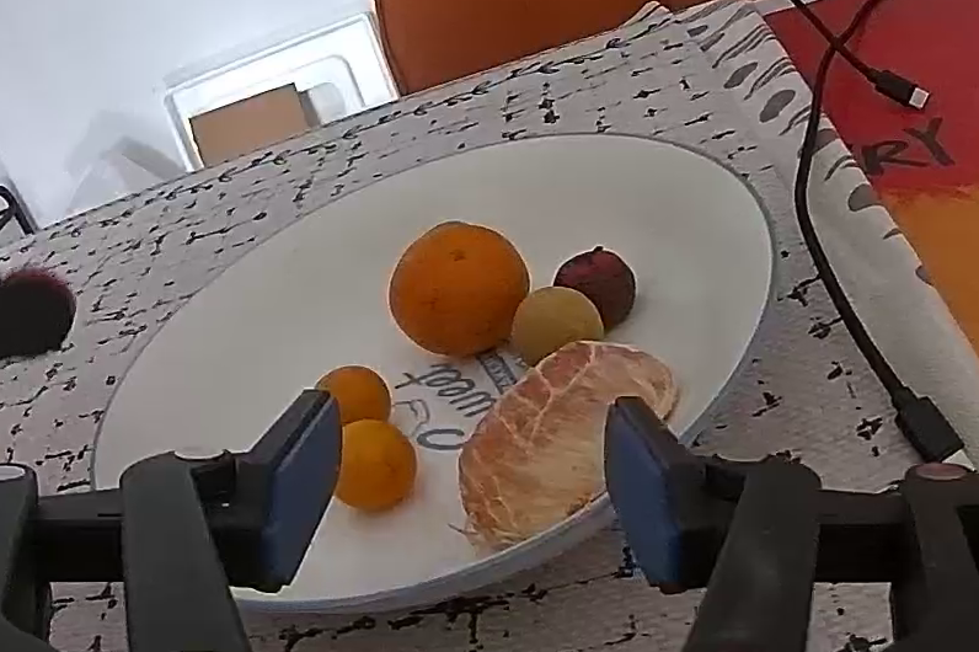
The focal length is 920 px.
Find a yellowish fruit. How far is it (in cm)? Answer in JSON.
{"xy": [376, 460], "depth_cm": 23.4}
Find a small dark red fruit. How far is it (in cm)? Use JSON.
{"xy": [595, 272], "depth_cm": 27.0}
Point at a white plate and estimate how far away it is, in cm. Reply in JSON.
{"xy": [301, 305], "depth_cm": 32.4}
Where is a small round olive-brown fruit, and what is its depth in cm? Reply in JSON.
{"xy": [554, 316], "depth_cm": 25.0}
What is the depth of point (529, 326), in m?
0.25
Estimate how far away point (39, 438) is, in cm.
33.8
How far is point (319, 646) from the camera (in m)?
0.21
